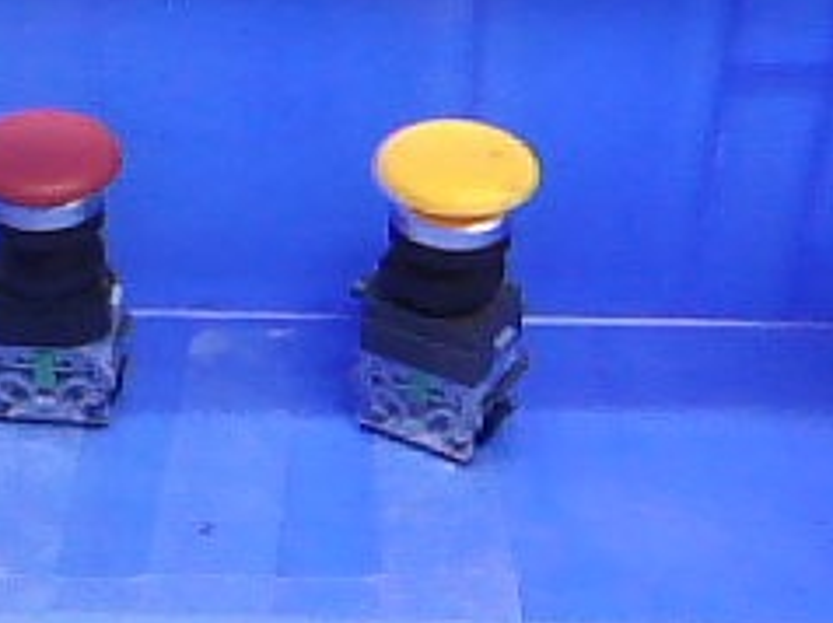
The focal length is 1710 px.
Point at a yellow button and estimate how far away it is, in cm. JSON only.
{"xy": [456, 173], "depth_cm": 38.3}
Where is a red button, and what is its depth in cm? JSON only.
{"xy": [43, 155], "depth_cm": 39.5}
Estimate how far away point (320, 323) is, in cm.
45.8
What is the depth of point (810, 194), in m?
0.437
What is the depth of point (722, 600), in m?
0.372
